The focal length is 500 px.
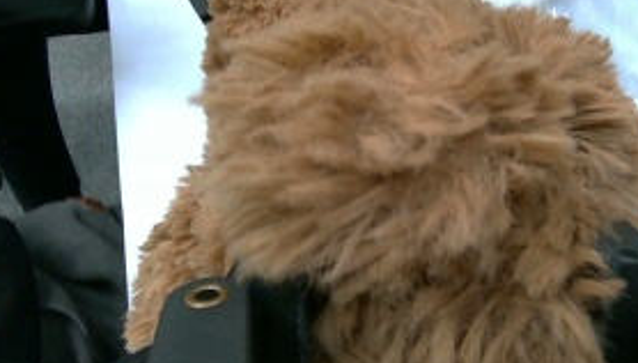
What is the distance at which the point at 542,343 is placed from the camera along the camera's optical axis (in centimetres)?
6.8

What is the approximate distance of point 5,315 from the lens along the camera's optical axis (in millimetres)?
321

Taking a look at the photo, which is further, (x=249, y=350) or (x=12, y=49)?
(x=12, y=49)

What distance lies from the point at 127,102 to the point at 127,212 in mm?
109

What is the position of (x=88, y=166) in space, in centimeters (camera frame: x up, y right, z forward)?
(3.8, -56.6, 131.9)

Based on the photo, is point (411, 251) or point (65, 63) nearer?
point (411, 251)

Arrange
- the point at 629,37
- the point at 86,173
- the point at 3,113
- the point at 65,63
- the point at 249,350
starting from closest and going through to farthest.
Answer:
the point at 249,350, the point at 629,37, the point at 3,113, the point at 86,173, the point at 65,63

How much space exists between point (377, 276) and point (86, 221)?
420 mm

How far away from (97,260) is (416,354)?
392 millimetres

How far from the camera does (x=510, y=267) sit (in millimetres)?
70

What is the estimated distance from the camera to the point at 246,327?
0.214 feet

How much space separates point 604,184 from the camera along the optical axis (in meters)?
0.078

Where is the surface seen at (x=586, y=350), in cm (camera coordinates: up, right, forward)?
(-2.4, 3.8, 6.7)

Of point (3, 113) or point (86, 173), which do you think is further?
point (86, 173)

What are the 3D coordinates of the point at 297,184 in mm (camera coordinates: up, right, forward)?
(0, -3, 73)

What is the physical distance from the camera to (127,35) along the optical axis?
46.0cm

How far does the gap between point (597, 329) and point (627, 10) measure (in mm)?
434

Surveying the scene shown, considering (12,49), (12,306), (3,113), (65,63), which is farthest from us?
(65,63)

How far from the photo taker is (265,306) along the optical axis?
0.076 meters

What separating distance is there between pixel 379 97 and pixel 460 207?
21 millimetres

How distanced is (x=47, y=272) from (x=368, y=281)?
1.324 feet

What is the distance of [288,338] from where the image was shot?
75 mm

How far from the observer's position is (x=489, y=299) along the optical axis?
6.9 cm
